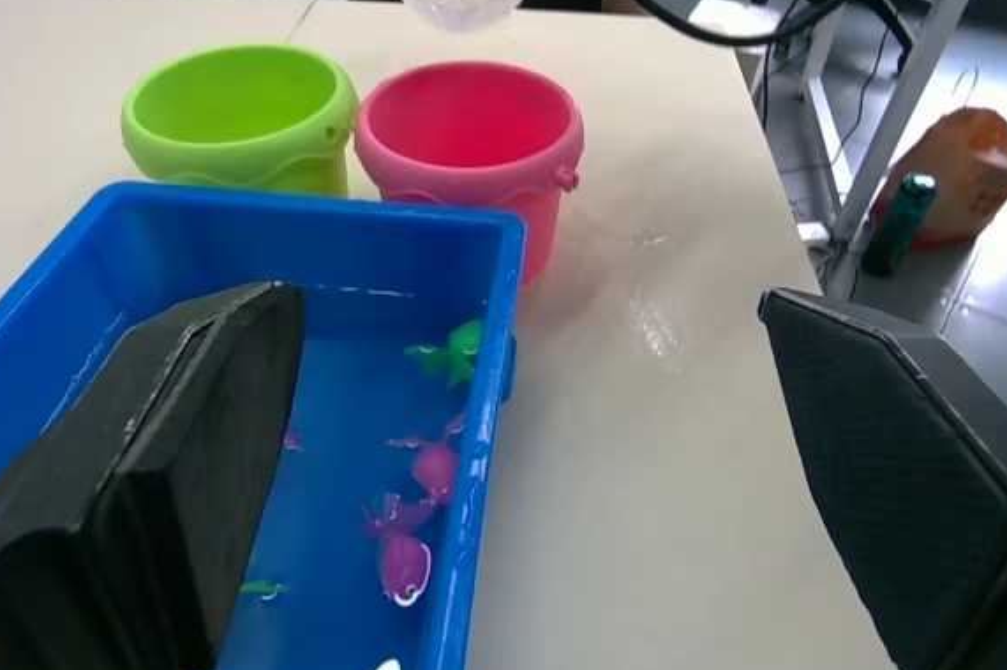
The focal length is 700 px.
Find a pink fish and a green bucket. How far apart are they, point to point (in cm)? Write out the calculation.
Pink fish: pixel (404, 556), depth ≈ 25.7 cm
Green bucket: pixel (196, 106), depth ≈ 39.9 cm
Offset in the image plane ≈ 24.6 cm
Depth offset = 39.9 − 25.7 = 14.2 cm
Straight-line distance = √(offset in the image plane² + depth offset²) = √(24.6² + 14.2²) = 28.4 cm
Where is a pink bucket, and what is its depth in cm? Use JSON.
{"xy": [448, 150], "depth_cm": 41.4}
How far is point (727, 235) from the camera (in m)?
0.444
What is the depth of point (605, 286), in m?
0.405
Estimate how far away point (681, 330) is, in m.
0.381
